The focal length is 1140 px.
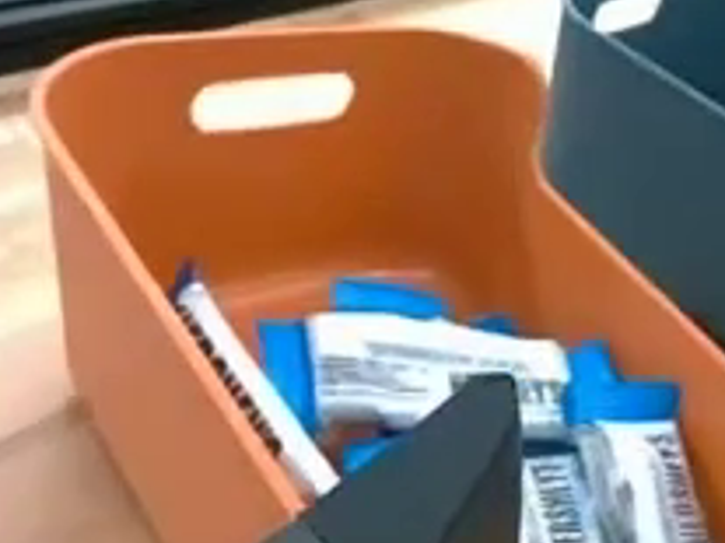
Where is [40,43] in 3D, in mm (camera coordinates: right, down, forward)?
(-106, -77, 406)

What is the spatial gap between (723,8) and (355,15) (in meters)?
0.158

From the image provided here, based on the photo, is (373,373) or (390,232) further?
(390,232)

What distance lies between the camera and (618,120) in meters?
0.353

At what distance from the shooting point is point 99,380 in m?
0.267

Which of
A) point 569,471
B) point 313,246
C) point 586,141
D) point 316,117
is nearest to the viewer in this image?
point 569,471

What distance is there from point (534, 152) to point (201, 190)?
0.093 m

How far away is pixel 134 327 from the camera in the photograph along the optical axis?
8.95 inches

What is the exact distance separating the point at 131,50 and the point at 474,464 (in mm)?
213

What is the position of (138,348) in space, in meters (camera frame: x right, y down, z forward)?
(-0.041, 0.015, 0.230)

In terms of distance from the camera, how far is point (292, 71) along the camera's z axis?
11.98 inches

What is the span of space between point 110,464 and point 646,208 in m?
0.182

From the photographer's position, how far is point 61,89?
0.853 feet

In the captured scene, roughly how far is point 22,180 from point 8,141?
0.021m

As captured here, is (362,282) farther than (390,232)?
No

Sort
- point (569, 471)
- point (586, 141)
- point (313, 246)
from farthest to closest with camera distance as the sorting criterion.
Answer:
point (586, 141), point (313, 246), point (569, 471)

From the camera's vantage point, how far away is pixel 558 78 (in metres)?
0.371

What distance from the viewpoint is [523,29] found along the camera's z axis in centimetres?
52.6

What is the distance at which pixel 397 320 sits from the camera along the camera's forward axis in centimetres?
29.3

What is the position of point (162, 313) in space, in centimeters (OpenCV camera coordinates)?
(-3.4, 0.7, 21.3)

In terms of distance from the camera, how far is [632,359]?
0.298 m

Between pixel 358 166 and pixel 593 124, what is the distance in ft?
0.273
